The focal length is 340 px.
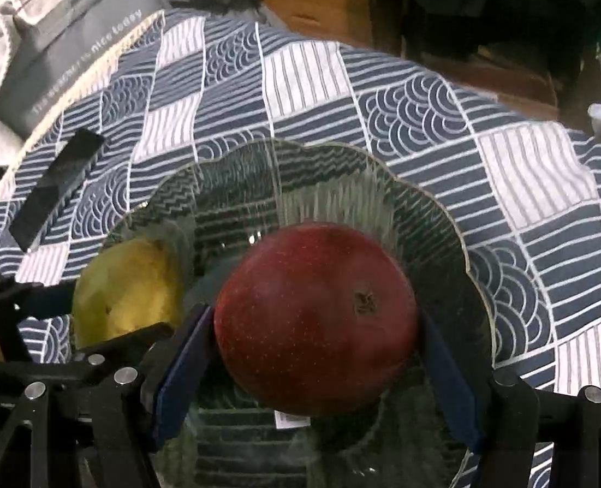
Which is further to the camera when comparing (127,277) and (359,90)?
(359,90)

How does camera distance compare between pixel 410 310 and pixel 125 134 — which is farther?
pixel 125 134

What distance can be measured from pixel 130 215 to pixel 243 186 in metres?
0.10

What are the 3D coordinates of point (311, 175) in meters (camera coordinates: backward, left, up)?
(-0.240, -0.008, 0.049)

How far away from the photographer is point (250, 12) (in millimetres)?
689

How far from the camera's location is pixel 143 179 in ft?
0.93

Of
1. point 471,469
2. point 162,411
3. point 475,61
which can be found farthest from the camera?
point 475,61

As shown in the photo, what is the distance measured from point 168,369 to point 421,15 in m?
0.71

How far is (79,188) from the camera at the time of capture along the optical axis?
307 mm

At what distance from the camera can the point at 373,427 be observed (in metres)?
0.16

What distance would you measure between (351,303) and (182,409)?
0.188ft

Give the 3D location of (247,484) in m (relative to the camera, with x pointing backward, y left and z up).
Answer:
(-0.160, 0.032, -0.142)

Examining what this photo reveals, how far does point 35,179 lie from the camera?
1.047 ft

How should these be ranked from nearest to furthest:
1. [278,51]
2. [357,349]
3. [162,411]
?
1. [162,411]
2. [357,349]
3. [278,51]

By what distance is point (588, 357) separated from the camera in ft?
0.44

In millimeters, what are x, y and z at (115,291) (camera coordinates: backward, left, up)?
(-144, 89, -24)

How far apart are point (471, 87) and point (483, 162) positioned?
0.44 meters

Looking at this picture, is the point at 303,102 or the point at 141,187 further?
the point at 141,187

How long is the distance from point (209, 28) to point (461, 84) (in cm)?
45.2

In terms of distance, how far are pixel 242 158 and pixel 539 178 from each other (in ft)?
0.73

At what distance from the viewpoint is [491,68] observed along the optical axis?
1.686 feet

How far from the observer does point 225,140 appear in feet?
0.89

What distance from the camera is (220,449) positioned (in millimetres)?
174
